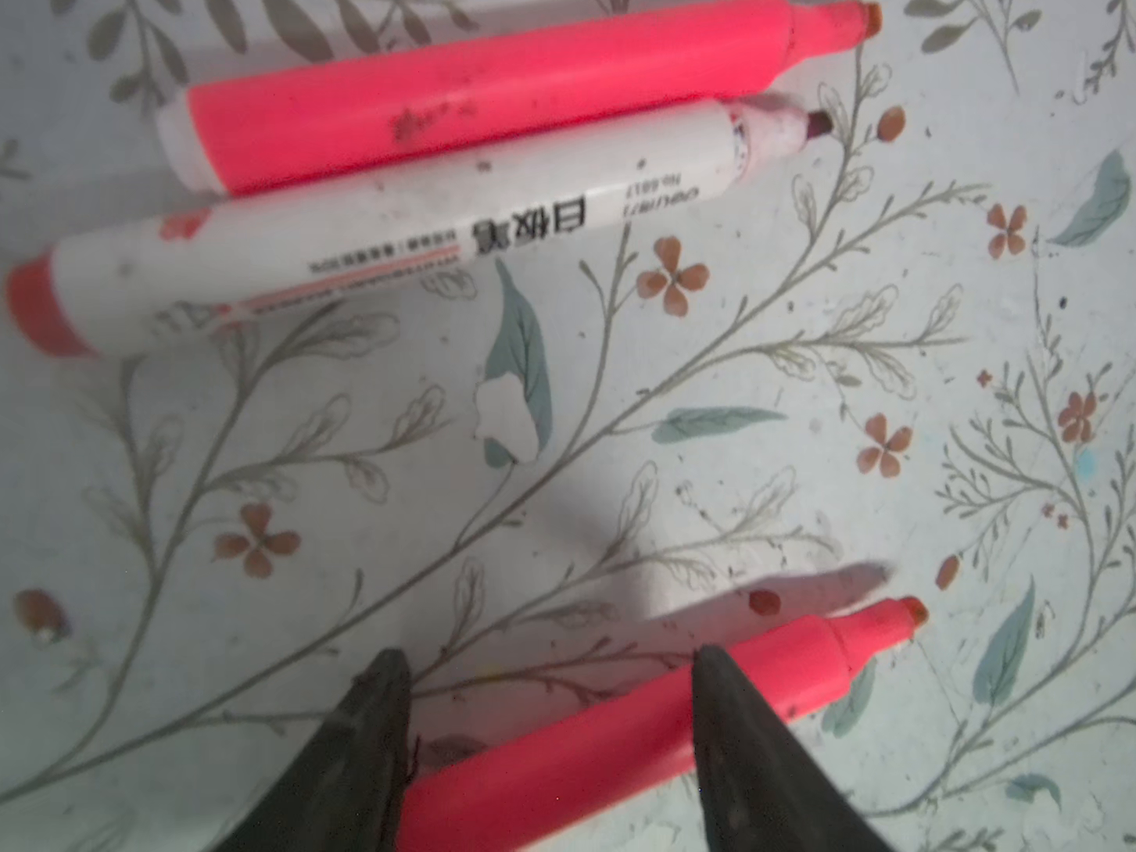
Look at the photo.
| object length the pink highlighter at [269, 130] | 12.1 cm |
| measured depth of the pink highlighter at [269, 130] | 7.4 cm |
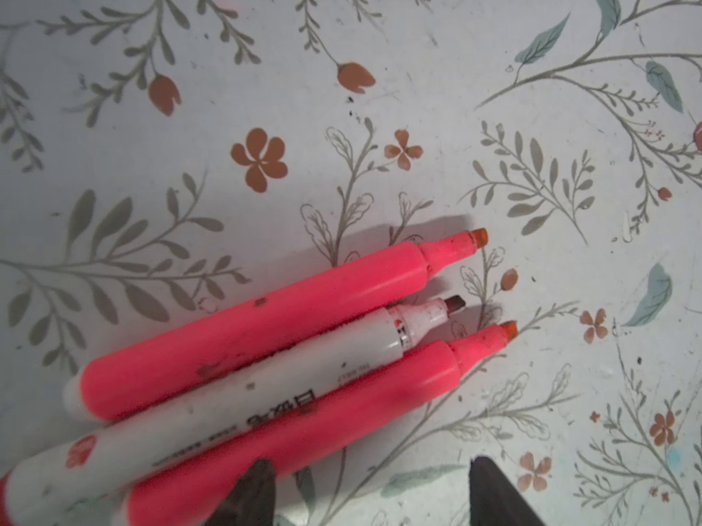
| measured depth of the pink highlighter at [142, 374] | 9.2 cm |
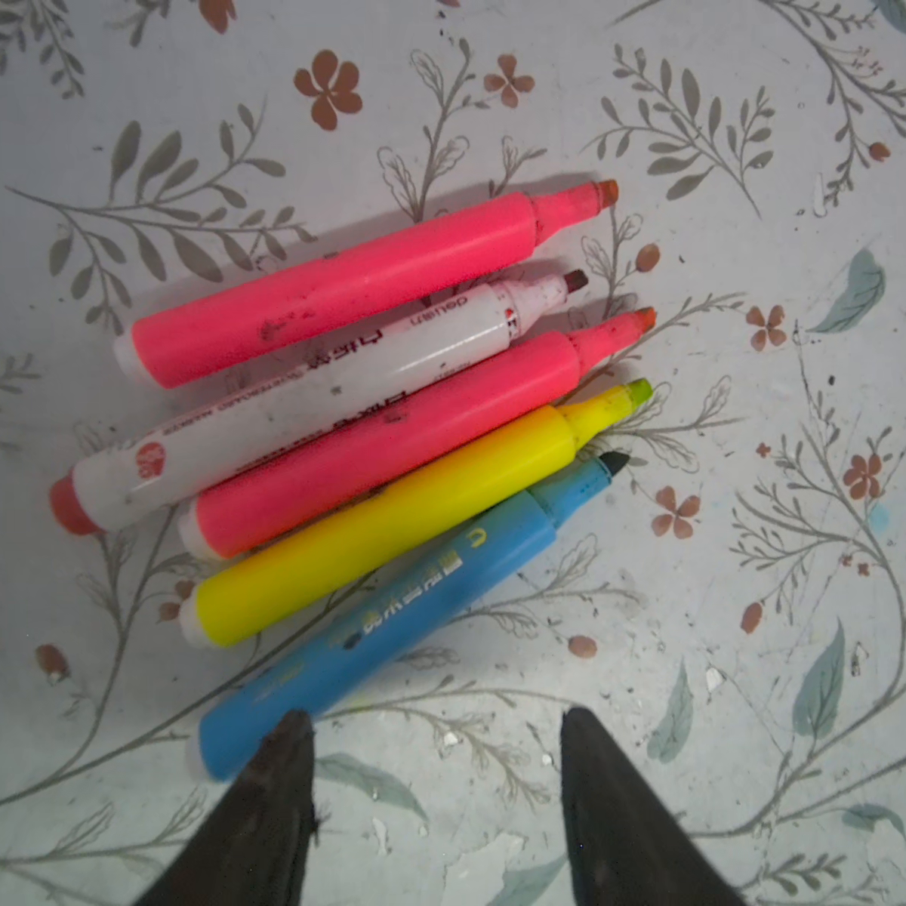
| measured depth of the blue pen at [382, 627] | 11.8 cm |
